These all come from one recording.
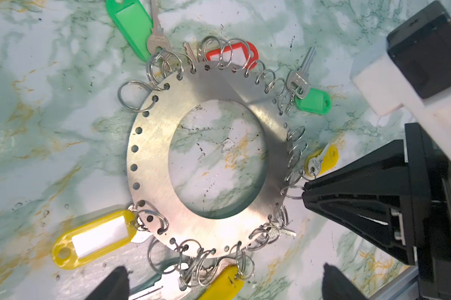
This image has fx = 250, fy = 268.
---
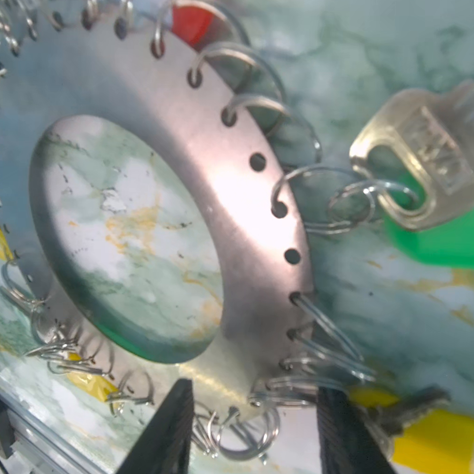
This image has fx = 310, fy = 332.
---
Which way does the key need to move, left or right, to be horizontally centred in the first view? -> right
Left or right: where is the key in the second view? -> right
